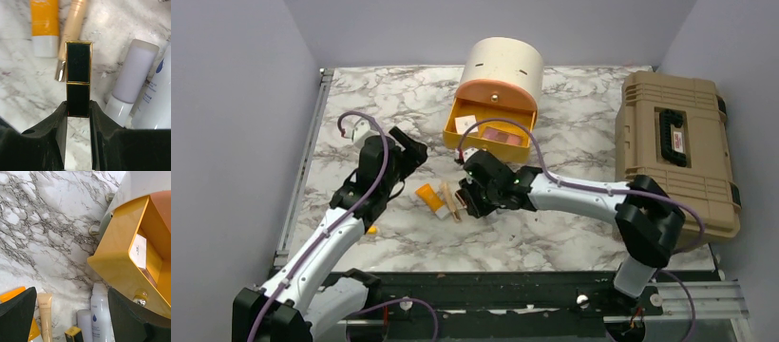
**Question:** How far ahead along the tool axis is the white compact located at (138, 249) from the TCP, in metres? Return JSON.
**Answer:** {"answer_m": 0.118}

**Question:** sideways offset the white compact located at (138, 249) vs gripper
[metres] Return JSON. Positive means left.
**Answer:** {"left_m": -0.106}

